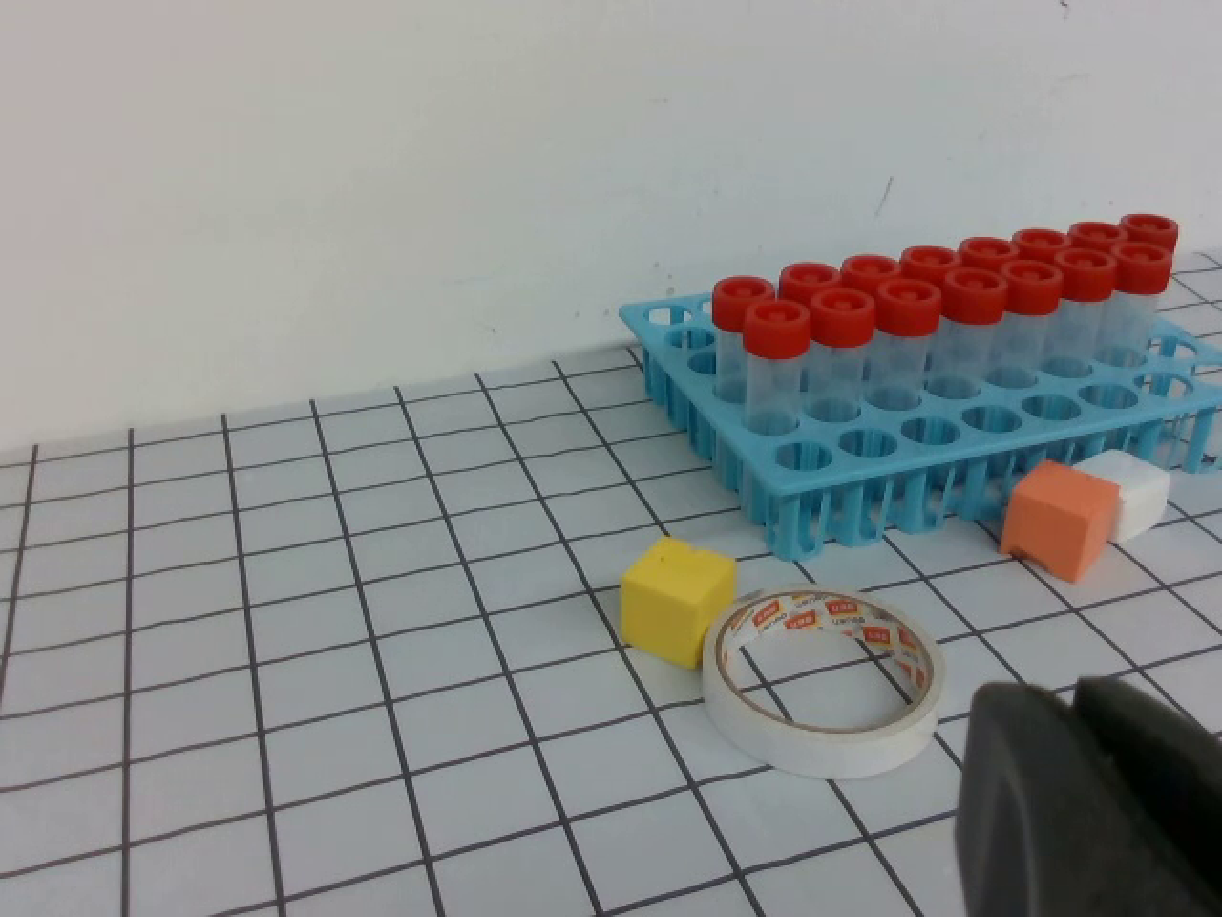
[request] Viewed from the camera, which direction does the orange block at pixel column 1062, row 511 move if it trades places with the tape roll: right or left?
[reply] left
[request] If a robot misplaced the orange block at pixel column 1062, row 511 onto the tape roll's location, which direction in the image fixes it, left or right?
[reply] right
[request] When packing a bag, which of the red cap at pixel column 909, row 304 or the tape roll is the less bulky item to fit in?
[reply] the red cap
